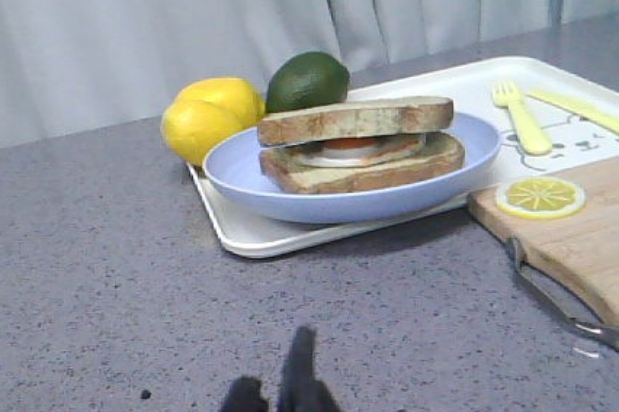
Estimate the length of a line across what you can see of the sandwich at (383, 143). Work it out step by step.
Physical span ≈ 15.4 cm
Endpoints: (259, 154), (455, 138)
Span in the image = √((455 - 259)² + (154 - 138)²) = 197 px
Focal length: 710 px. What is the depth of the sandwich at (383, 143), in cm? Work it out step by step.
Distance = focal length · physical span / span in the image = 710 · 15.4 / 197 = 55.5 cm
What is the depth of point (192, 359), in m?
0.412
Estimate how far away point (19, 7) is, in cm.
71.0
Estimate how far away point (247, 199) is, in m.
0.478
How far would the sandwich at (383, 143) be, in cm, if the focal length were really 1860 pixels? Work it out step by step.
Distance = focal length · physical span / span in the image = 1860 · 15.4 / 197 = 145.4 cm
